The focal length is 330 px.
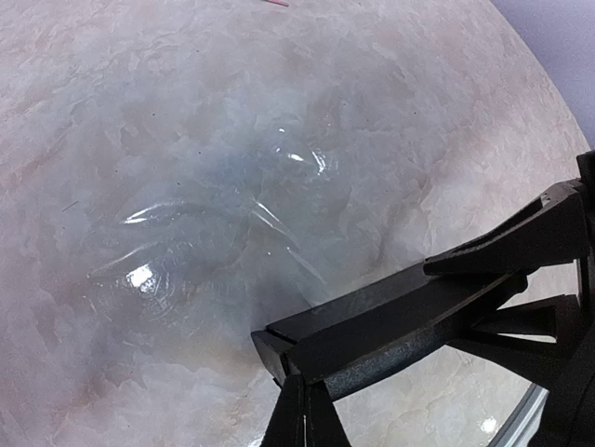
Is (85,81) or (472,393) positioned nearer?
(85,81)

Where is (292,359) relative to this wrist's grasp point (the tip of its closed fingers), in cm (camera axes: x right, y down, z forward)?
(-0.3, -0.8, 0.4)

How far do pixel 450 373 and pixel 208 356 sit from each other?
0.566 feet

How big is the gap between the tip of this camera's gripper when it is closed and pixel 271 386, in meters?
0.094

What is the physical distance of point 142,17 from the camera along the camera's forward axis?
0.203m

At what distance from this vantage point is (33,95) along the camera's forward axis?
0.167 meters

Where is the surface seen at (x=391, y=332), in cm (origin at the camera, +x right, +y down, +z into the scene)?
(3.0, 3.5, 10.0)

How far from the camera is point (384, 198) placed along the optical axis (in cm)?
22.3

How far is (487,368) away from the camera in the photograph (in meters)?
0.221

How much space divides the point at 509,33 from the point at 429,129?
301 mm

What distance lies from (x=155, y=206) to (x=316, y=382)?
14.0cm

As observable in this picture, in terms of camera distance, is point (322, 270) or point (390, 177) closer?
point (322, 270)

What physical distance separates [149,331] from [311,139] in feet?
0.520

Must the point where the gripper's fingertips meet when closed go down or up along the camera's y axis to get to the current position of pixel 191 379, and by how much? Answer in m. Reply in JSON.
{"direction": "down", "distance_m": 0.036}

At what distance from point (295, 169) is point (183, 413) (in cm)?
16.3

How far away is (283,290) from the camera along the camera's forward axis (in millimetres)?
190

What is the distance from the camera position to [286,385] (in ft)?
0.280

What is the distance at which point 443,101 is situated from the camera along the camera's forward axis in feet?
0.876

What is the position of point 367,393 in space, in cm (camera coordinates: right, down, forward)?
(4.5, 10.9, 19.0)

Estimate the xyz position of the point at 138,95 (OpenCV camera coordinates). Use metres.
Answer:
(-0.106, -0.086, 0.190)

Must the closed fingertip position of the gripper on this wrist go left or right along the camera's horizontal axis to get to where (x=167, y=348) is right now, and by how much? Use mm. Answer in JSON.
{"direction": "left", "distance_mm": 74}

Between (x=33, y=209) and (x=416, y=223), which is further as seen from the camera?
(x=416, y=223)

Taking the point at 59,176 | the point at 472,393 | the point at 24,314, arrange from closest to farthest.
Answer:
the point at 24,314 → the point at 59,176 → the point at 472,393

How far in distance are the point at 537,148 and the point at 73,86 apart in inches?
17.76

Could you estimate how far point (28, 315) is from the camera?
14.3cm

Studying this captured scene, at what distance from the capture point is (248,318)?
0.594ft

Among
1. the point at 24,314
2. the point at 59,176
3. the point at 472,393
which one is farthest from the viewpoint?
the point at 472,393
